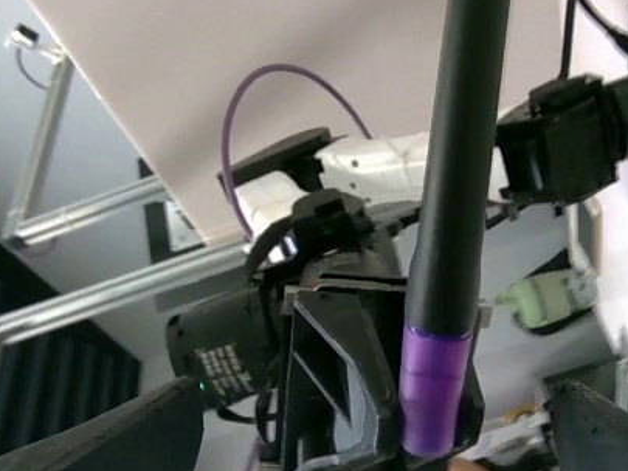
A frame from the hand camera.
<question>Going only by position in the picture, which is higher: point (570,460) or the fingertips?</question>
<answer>The fingertips.</answer>
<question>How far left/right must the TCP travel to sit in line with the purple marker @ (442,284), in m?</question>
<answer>Right: 0.015 m.</answer>
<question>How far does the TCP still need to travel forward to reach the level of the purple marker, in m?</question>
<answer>About 0.005 m.</answer>
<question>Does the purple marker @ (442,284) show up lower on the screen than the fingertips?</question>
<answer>No.</answer>
